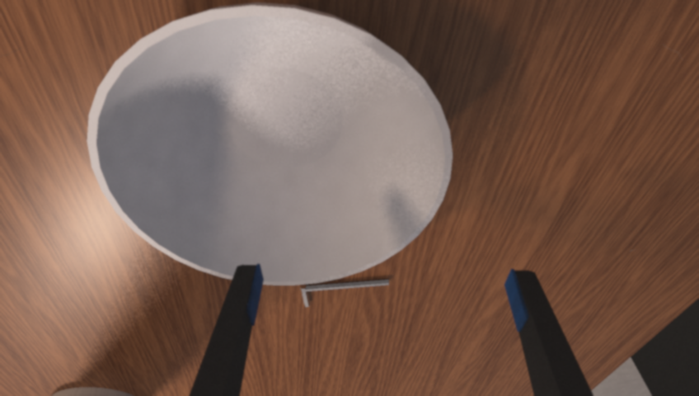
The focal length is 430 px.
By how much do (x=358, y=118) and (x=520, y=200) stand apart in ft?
0.39

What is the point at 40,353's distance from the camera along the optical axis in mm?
349

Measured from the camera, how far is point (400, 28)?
0.590ft

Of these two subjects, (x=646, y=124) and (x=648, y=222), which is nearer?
(x=646, y=124)

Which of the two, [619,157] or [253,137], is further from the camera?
[619,157]

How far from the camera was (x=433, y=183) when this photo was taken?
0.599ft

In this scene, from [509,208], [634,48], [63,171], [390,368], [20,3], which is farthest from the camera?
[390,368]

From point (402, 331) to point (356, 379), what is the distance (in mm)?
96

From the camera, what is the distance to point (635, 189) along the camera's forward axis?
255mm

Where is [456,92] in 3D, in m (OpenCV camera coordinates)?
(0.051, -0.050, 0.203)

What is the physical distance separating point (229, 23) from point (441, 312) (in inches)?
10.58

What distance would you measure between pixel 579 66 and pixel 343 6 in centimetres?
11.3

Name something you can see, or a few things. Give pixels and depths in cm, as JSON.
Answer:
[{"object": "bowl", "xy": [269, 143], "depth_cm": 21.2}, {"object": "hex key", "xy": [339, 285], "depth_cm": 30.0}]

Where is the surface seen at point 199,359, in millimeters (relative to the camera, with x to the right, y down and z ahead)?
(-131, 140, 371)

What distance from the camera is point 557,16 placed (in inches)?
7.10

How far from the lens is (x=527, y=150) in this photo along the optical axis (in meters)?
0.23

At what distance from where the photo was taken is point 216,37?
0.526 ft

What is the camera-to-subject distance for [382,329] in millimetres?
353
